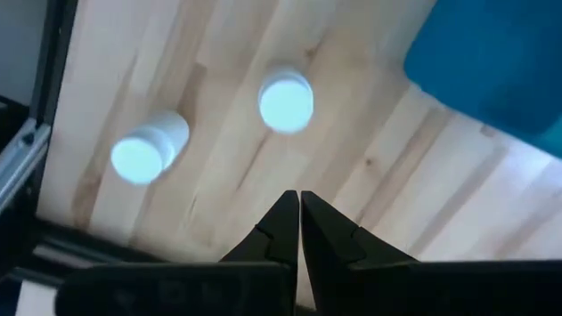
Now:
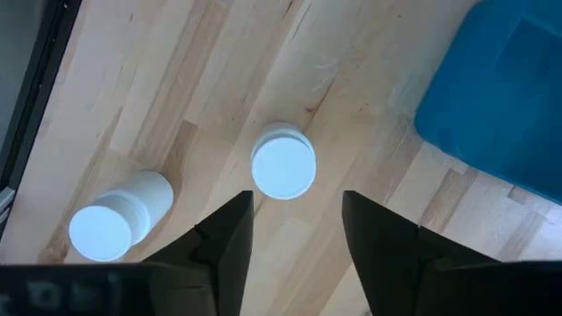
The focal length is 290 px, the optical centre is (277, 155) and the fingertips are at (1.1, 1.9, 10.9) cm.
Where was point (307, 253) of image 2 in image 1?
[306, 179]
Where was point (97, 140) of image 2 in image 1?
[118, 81]
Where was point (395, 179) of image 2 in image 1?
[385, 115]
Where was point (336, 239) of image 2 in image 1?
[331, 166]
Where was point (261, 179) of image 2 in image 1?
[268, 116]
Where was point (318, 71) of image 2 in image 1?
[317, 17]
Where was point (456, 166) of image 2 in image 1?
[438, 104]
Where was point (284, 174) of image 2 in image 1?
[286, 112]
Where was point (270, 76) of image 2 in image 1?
[272, 22]
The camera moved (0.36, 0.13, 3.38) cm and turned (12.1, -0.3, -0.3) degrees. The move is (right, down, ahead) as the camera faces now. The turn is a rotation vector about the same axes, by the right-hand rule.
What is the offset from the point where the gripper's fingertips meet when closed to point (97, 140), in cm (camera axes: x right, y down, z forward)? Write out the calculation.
Match in image 1: (118, 81)
Lens distortion: small
Without the rotation = (118, 81) rotated by (-12.1, 0.3, 0.3) degrees = (125, 143)
Parallax in x = 125 - 97 = 28 px
Pixels from centre = 125 - 277 = -152 px
Depth = (focal length × move right - pixels from centre × move ahead) / parallax = (290 × 0.36 - (-152) × 3.38) / 28 = (104.4 - (-513.76)) / 28 = 618.16 / 28 = 22.1 cm
Right of the camera ≈ -13.9 cm
Down from the camera ≈ -1.2 cm
From the fingertips = (right, down, depth) - fingertips = (-13.9, -1.2, 22.1) - (1.1, 1.9, 10.9) = (-15.0, -3.1, 11.2) cm
Between the fingers? no
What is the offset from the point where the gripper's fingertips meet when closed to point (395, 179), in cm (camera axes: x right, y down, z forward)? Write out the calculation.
Match in image 1: (385, 115)
Lens distortion: small
Without the rotation = (385, 115) rotated by (-12.1, 0.3, 0.3) degrees = (386, 177)
Parallax in x = 386 - 395 = -9 px, too small to triangulate
Estimated depth ≈ 23.3 cm
Right of the camera = (x - centre x) × depth / focal length = (395 - 277) × 23.3 / 290 = 9.5 cm
Down from the camera = (y - centre y) × depth / focal length = (179 - 155) × 23.3 / 290 = 1.9 cm
From the fingertips = (right, down, depth) - fingertips = (9.5, 1.9, 23.3) - (1.1, 1.9, 10.9) = (8.4, 0.0, 12.4) cm
Between the fingers? no
